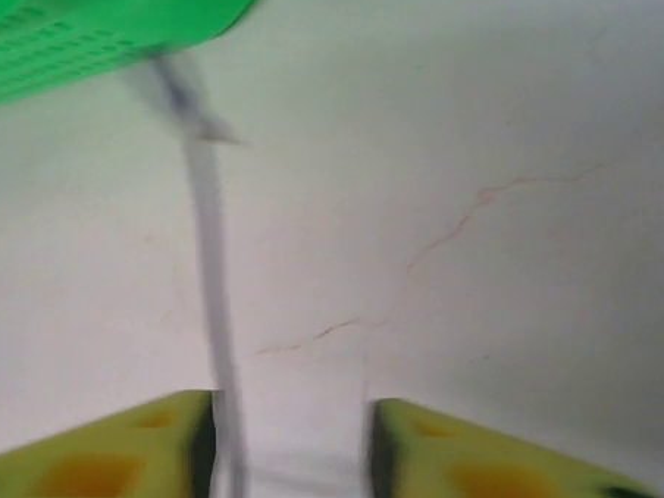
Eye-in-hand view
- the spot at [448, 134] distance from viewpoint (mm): 158
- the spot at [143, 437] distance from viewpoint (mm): 75
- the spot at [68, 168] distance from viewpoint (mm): 231
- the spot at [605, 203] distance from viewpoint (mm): 140
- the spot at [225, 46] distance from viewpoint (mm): 197
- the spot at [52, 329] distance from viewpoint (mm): 227
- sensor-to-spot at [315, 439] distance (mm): 170
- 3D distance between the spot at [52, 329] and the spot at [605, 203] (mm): 202
